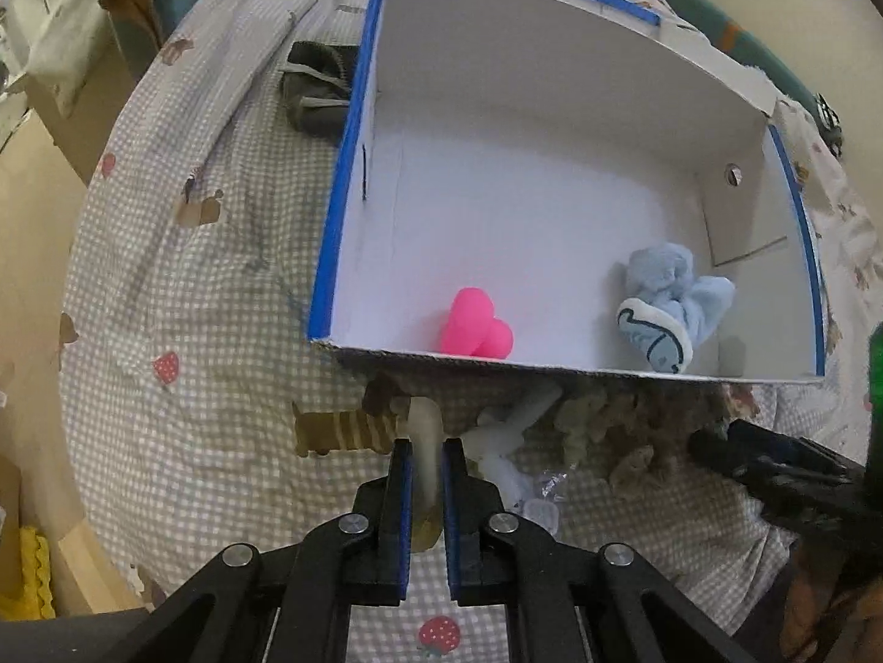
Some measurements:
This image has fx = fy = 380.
What are the camera-frame x, y, z coordinates of the pink soft blob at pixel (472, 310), in centimeters? The axes are x right, y down, z forward.
2.5, -2.1, 20.0

